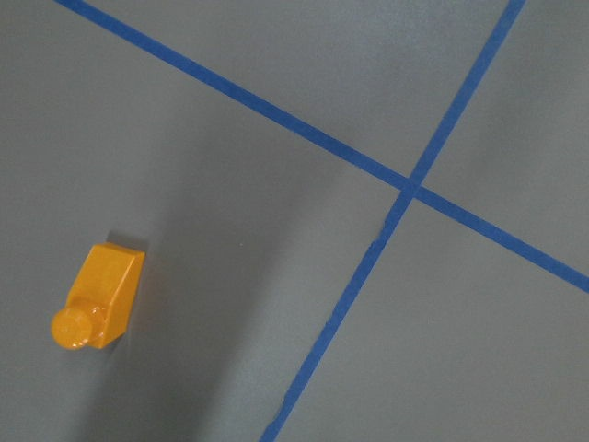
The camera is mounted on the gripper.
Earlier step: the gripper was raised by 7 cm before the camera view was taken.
From the camera, how far is the orange sloped block at (x=97, y=298)?
Around 28.7 centimeters.
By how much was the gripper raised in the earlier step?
7 cm
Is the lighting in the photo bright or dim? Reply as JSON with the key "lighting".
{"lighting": "dim"}
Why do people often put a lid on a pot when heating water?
A lid traps heat and steam, so the water boils sooner.
So how far away from us is the point at (x=268, y=309) in this picture?
About 32.0 centimeters from the camera.
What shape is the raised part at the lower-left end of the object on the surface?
Round, like a short cylinder
Compute the depth of the point at (x=564, y=397) in camera coordinates.
Somewhere near 31.6 centimeters.
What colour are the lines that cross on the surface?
Blue
